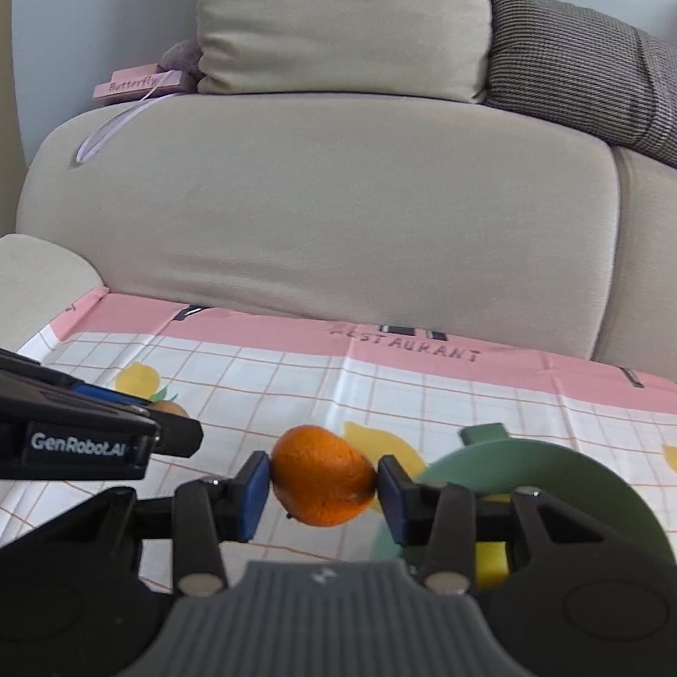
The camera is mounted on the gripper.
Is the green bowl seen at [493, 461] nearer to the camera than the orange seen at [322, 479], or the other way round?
In the comparison between the orange seen at [322, 479] and the green bowl seen at [493, 461], the closer to the camera is the orange.

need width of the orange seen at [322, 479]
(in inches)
The true width of the orange seen at [322, 479] is 1.5 inches.

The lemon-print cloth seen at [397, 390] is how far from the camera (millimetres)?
The z-distance from the camera to the lemon-print cloth seen at [397, 390] is 405 millimetres.

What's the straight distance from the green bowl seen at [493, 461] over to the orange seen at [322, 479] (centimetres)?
The estimated distance from the orange seen at [322, 479] to the green bowl seen at [493, 461] is 16.2 centimetres.

